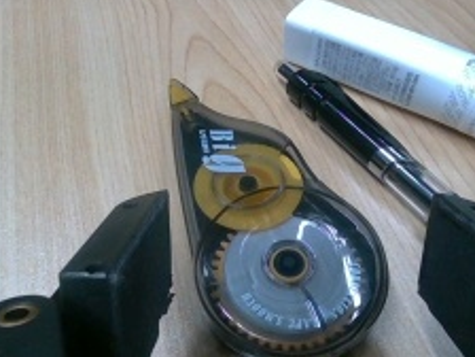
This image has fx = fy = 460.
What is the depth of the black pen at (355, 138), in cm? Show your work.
Physical size ≈ 1.3 cm
Edges: (346, 149), (374, 119)
Size in the image = √((374 - 346)² + (149 - 119)²) = 41 px
Depth = focal length × physical size / size in the image = 460 × 1.3 / 41 = 14.6 cm
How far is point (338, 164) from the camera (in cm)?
15.2
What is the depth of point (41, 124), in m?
0.162
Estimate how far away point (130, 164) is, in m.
0.152
